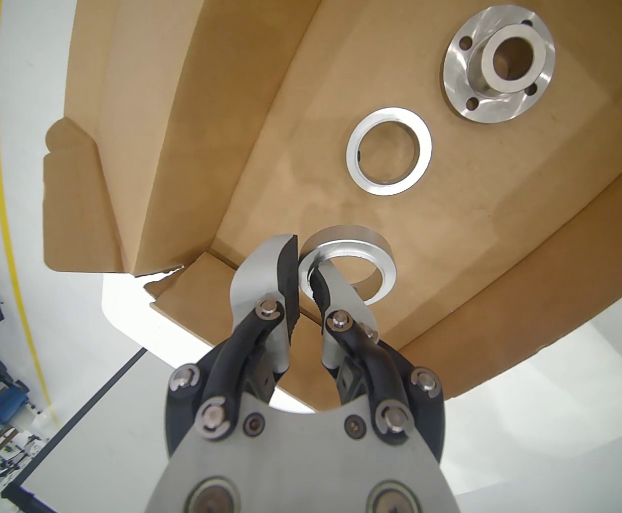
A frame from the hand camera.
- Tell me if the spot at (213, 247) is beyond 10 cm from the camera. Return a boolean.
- true
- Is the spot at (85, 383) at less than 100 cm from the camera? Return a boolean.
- false
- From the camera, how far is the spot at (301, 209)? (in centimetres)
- About 18.4 cm from the camera.
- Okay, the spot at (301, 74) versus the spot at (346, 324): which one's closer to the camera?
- That would be the spot at (346, 324).
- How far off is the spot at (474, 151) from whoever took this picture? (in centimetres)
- Its depth is about 14.3 cm.
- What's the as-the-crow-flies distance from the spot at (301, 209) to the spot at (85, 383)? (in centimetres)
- approx 339.2 cm
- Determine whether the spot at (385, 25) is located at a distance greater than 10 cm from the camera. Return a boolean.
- true
